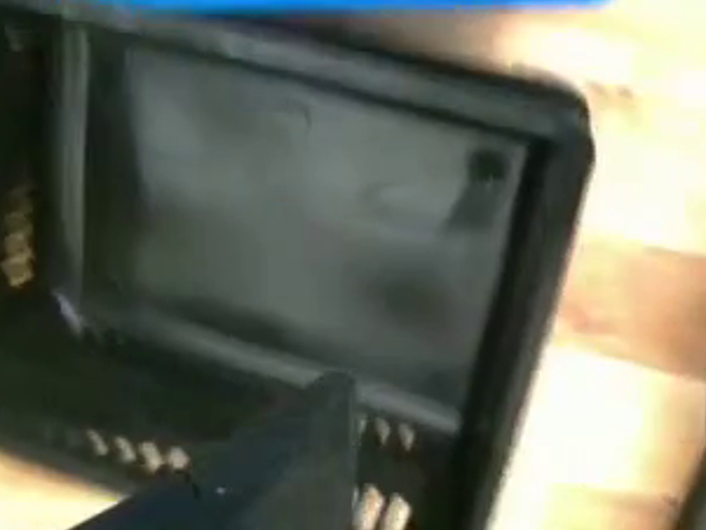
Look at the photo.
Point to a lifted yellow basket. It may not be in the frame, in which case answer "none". none
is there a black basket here yes
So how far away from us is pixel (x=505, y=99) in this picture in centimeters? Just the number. 19.1
